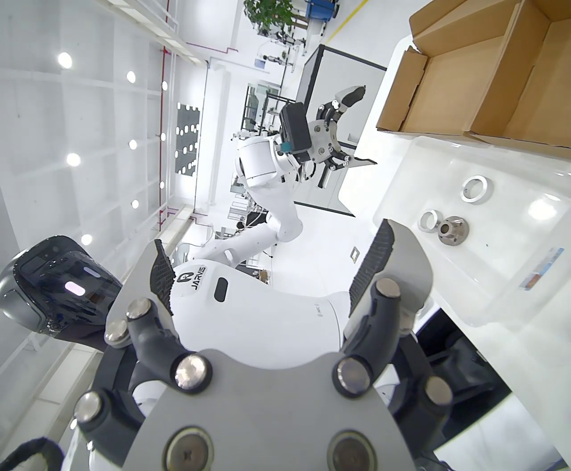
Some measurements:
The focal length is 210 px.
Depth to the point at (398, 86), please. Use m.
0.563 m
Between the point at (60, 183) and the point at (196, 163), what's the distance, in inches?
127.6 in
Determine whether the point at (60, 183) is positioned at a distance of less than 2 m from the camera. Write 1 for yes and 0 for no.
0
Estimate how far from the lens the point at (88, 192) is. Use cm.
393.2 cm
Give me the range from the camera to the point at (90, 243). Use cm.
422.7 cm
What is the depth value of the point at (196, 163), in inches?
241.9 in
